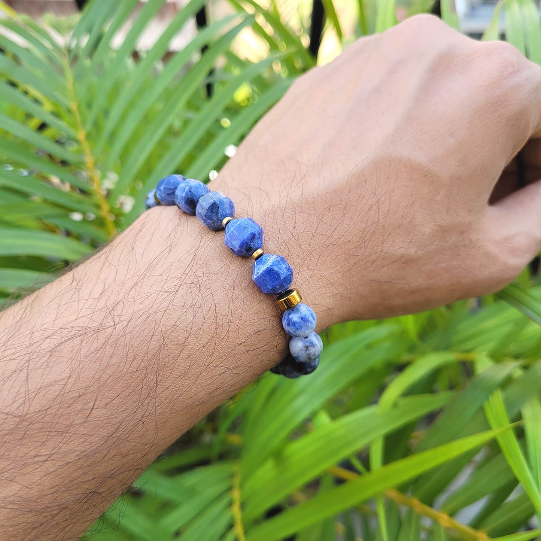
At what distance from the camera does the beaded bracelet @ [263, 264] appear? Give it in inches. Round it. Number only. 6
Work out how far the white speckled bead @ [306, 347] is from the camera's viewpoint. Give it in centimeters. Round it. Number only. 16
